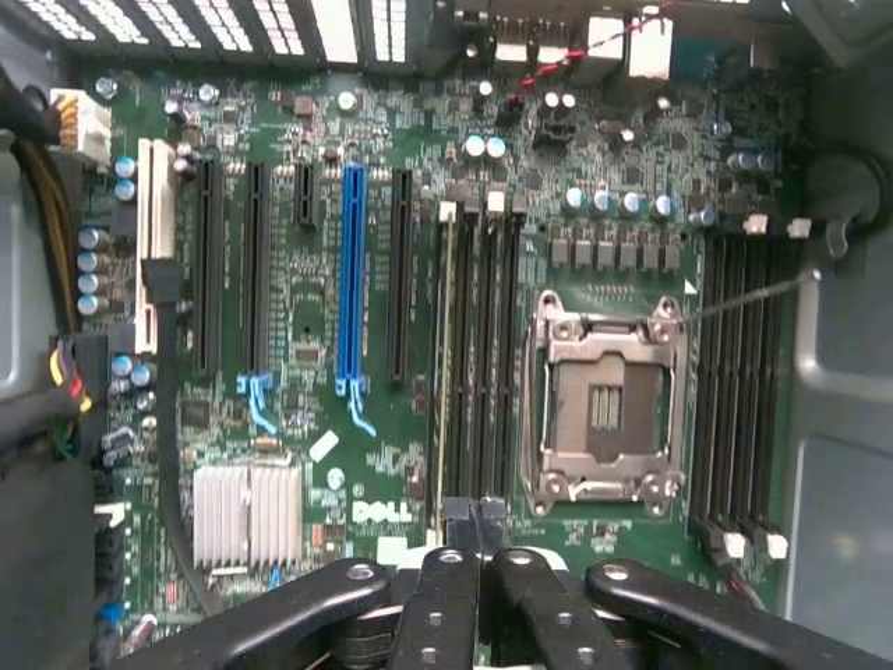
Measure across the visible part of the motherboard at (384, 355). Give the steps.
Real size ≈ 30.5 cm
Edges: (114, 353), (789, 358)
Apparent size = √((789 - 114)² + (358 - 353)²) = 675 px
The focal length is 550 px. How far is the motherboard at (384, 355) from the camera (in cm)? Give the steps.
Depth = focal length · real size / apparent size = 550 · 30.5 / 675 = 24.9 cm
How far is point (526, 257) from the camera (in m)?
0.247
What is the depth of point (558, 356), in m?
0.244
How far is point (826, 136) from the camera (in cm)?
24.2
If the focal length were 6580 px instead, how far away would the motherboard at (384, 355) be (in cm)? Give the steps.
Depth = focal length · real size / apparent size = 6580 · 30.5 / 675 = 297.3 cm
